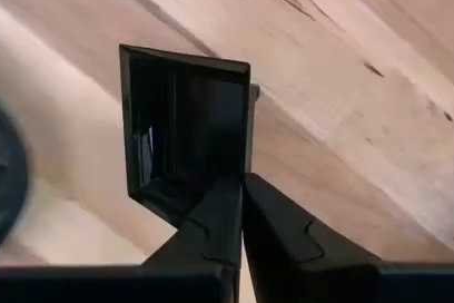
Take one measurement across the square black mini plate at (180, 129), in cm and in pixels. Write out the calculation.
Real span: about 6.0 cm
Edges: (170, 224), (190, 54)
Span in the image = sqrt((190 - 170)^2 + (224 - 54)^2) = 171 px
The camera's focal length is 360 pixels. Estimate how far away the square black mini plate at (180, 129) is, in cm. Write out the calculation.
Depth = focal length * real span / span in the image = 360 * 6.0 / 171 = 12.6 cm
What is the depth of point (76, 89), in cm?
16.6
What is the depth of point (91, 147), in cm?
17.1
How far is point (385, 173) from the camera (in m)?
0.164
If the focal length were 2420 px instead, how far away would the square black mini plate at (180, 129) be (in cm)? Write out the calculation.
Depth = focal length * real span / span in the image = 2420 * 6.0 / 171 = 84.9 cm
